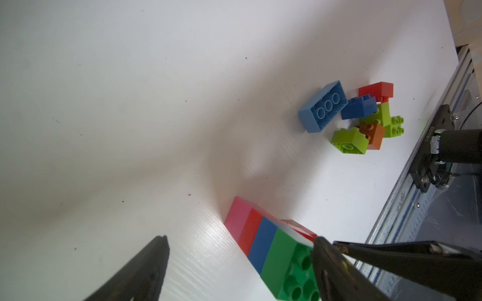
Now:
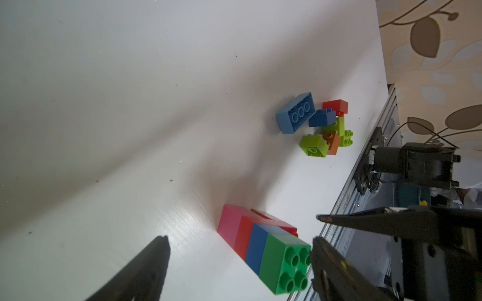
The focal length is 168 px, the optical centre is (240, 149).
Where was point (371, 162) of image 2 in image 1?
[435, 151]
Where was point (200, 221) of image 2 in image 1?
[222, 232]
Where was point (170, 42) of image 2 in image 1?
[175, 59]
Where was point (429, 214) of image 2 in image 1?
moved
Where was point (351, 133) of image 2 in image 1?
[401, 120]
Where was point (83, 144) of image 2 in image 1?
[108, 169]
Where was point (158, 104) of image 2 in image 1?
[169, 122]
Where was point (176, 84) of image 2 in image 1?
[185, 99]
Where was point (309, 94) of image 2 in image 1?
[337, 83]
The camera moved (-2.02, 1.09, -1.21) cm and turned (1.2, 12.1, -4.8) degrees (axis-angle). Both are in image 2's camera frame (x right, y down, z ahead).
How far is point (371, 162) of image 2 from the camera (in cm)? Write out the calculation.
Match in image 1: (435, 151)
Lens distortion: small
Without the rotation = (435, 151) rotated by (-1.2, -12.1, 4.8) degrees = (367, 166)
Shift in x = 367 - 371 = -4 px, too small to triangulate
Depth: about 43.1 cm
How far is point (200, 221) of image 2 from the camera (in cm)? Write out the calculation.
Match in image 1: (222, 232)
Lens distortion: small, but non-square pixels can throw off triangulation
Depth: about 18.0 cm
